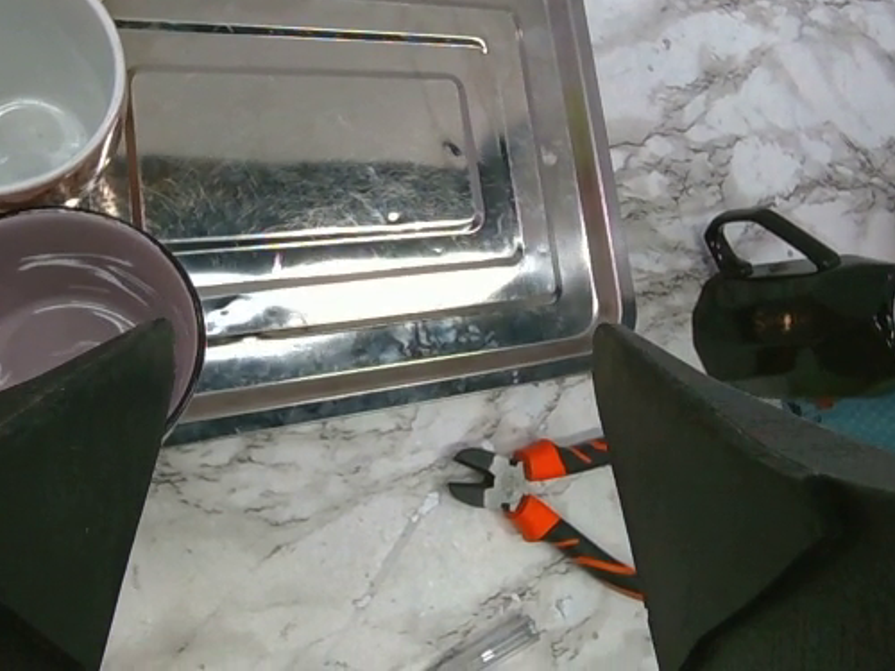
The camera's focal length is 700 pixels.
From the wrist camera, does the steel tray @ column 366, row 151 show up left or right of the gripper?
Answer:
left
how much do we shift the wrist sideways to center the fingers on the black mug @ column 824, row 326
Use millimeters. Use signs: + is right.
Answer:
+221
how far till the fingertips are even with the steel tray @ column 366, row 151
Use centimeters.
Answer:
19
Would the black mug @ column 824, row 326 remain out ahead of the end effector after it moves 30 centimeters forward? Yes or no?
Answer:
no
